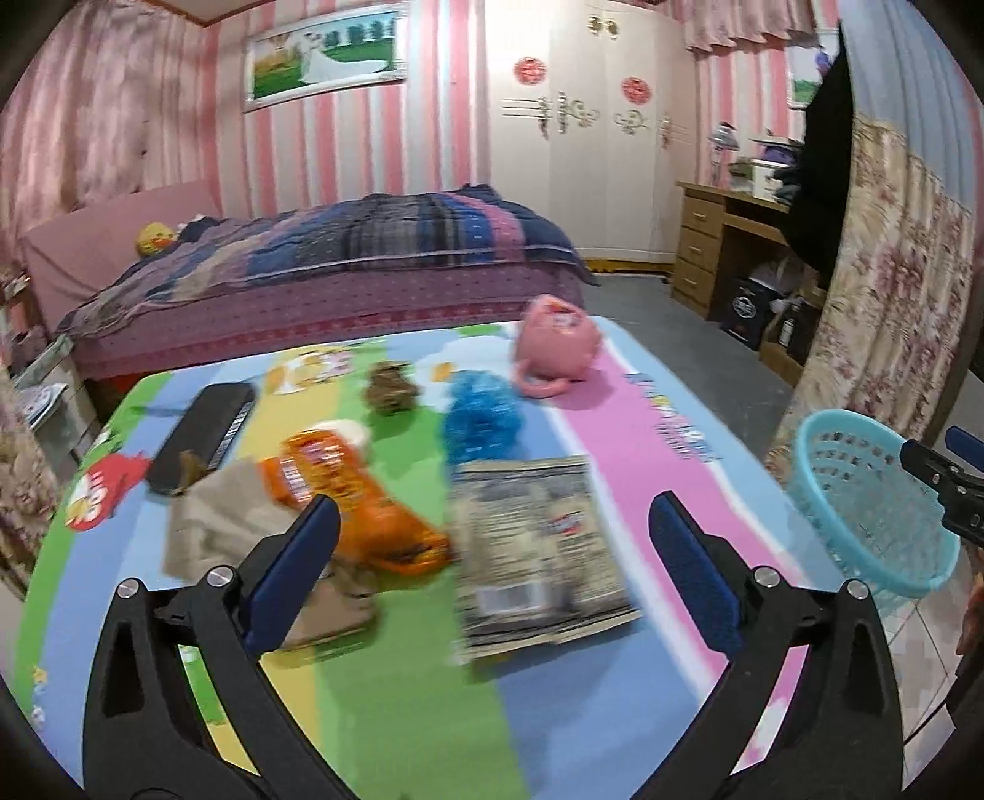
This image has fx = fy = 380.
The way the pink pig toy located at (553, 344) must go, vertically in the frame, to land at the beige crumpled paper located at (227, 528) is down.
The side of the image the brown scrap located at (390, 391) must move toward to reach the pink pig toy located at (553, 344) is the right.
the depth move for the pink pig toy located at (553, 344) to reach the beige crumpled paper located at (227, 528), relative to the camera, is closer
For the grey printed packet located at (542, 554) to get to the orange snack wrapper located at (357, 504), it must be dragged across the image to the left.
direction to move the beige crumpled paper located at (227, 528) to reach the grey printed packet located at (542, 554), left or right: right
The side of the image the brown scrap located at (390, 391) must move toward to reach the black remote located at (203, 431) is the left.
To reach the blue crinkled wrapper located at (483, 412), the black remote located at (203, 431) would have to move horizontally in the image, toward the right.
